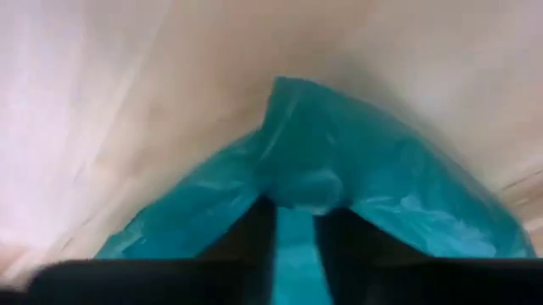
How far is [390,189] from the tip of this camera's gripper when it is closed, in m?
0.044

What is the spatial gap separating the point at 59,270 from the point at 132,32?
6.7 centimetres

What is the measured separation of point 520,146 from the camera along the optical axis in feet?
0.432

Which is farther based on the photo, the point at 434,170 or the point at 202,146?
the point at 434,170

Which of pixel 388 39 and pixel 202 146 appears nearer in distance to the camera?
pixel 388 39

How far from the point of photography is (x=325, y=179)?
10.9 centimetres

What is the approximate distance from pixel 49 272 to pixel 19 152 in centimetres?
9.3

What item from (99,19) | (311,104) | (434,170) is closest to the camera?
(99,19)

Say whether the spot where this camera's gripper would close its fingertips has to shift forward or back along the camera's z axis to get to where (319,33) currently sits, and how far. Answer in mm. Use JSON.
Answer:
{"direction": "back", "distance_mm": 26}

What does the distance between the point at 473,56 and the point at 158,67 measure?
0.351ft

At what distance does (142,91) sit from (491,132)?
5.73 inches

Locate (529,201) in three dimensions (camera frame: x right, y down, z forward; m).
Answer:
(0.159, 0.029, 0.169)

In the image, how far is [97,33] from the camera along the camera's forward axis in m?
0.076

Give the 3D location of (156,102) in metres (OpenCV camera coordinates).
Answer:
(-0.039, -0.018, 0.092)

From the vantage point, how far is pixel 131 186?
0.118m

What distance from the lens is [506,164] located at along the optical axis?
140mm

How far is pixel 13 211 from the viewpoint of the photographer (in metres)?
0.119

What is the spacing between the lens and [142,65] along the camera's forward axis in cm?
8.3

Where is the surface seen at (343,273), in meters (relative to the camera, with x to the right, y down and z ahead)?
(0.019, 0.032, 0.073)

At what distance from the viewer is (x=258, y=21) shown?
7.9 centimetres

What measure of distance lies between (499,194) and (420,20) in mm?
132

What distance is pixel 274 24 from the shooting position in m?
0.080

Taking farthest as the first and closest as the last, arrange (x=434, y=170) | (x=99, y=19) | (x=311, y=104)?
(x=434, y=170) > (x=311, y=104) > (x=99, y=19)

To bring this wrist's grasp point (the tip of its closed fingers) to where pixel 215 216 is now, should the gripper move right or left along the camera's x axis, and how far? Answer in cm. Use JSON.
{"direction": "left", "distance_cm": 3.6}

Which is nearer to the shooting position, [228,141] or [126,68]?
[126,68]

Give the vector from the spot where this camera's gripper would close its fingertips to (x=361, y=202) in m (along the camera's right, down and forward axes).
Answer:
(0.028, 0.002, 0.010)
